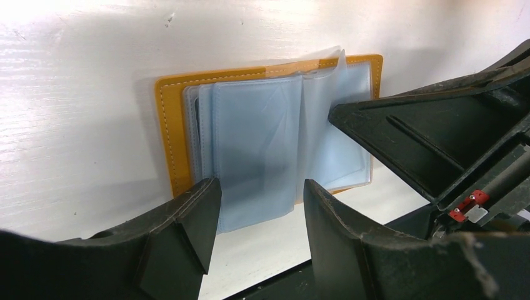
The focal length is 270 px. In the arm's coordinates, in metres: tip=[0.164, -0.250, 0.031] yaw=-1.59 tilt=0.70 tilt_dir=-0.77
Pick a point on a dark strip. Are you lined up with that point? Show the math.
Dark strip: pixel (196, 119)
Where the gripper would land, going straight down: (248, 172)
Gap right in the picture: about -0.026 m
Gap up in the picture: about 0.035 m
Picture right, in the arm's axes = (cos(yaw), sin(yaw)) = (cos(-1.59), sin(-1.59)) = (-0.019, -1.000)
Picture up, in the arm's axes = (-sin(yaw), cos(yaw)) = (1.000, -0.019)
Move = gap right * picture right + gap up * picture up = -0.026 * (-0.019, -1.000) + 0.035 * (1.000, -0.019) = (0.035, 0.025) m
Goal = tip + move = (0.164, -0.250) + (0.035, 0.025) = (0.199, -0.225) m
Length of the move = sqrt(0.035^2 + 0.025^2) = 0.043 m
Lined up (within 0.02 m)? 0.043 >= 0.02, so no
